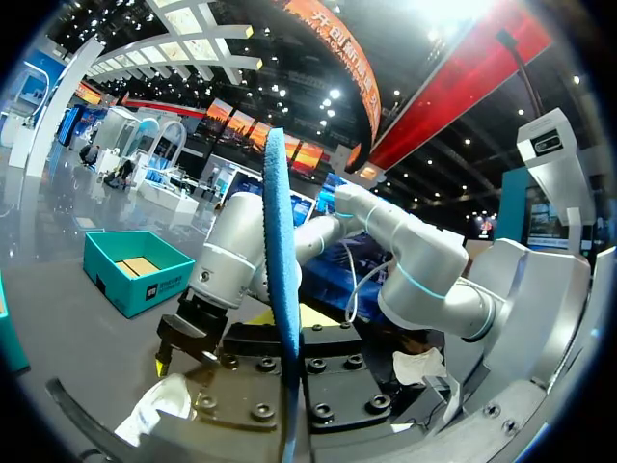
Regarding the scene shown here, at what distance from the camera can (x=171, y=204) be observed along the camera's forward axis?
458.0 centimetres

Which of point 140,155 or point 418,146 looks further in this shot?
point 418,146

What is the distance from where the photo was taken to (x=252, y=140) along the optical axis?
22.514 feet

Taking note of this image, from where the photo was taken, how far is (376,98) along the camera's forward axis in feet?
13.845

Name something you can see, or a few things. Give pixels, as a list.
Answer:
- insole [281, 271]

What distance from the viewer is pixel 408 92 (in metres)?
3.676

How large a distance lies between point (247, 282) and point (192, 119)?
8594 mm

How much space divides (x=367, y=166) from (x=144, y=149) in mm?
7376

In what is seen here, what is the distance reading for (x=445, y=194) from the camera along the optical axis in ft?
21.078

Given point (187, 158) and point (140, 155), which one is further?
point (187, 158)

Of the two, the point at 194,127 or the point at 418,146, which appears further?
the point at 194,127

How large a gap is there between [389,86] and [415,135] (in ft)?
4.962

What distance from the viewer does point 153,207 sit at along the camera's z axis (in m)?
4.080

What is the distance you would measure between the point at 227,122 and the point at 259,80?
213.3cm

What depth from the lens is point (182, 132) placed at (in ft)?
16.220

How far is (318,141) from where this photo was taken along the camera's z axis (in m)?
7.290

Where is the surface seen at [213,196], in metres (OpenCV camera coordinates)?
(-3.172, -1.245, 6.808)

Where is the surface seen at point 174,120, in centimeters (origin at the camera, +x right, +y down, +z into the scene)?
(-390.5, -338.8, 466.4)
